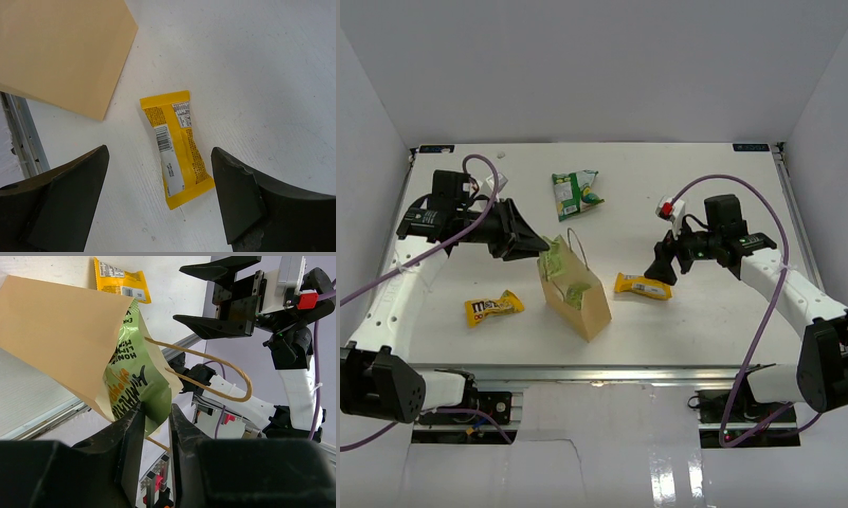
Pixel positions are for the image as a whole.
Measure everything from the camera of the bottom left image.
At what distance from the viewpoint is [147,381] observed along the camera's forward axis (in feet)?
0.485

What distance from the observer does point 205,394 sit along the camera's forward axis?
608mm

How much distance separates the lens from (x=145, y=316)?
1.617 feet

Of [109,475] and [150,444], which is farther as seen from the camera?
[150,444]

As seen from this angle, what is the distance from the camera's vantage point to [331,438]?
739 millimetres

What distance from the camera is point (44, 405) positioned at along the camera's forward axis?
35.1cm

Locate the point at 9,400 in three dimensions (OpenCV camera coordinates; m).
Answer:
(-0.227, 0.024, 0.299)

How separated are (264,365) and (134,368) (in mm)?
747

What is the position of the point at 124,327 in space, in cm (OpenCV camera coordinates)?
(-3.0, -4.2, 15.3)

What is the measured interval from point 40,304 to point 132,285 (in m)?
0.218

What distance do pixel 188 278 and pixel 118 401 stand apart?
21.65 inches

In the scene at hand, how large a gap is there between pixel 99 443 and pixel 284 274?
29.0cm

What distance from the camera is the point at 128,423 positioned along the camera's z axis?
0.329 feet

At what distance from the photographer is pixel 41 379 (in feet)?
1.084

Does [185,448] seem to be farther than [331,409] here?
No

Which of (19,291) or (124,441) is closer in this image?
(124,441)

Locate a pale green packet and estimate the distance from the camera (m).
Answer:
(131, 390), 0.154 m

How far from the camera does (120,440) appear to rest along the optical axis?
8.0cm
